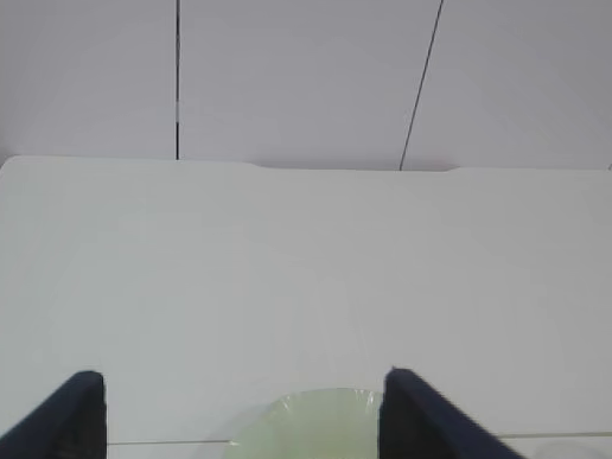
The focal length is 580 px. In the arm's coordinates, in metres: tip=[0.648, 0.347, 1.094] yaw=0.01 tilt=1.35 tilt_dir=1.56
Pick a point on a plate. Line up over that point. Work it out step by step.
Plate: pixel (304, 426)
Where the gripper would land: below the picture
Gap right in the picture ≈ 0.083 m
Gap up in the picture ≈ 0.246 m
Picture right, in the arm's axes = (cos(yaw), sin(yaw)) = (cos(0.01), sin(0.01)) = (1.000, 0.010)
Picture up, in the arm's axes = (-sin(yaw), cos(yaw)) = (-0.010, 1.000)
Move = gap right * picture right + gap up * picture up = 0.083 * (1.000, 0.010) + 0.246 * (-0.010, 1.000) = (0.081, 0.247) m
New position = tip + move = (0.648, 0.347) + (0.081, 0.247) = (0.729, 0.594) m
Length of the move = sqrt(0.081^2 + 0.247^2) = 0.260 m
Lined up already (within 0.02 m)? 0.260 >= 0.02, so no
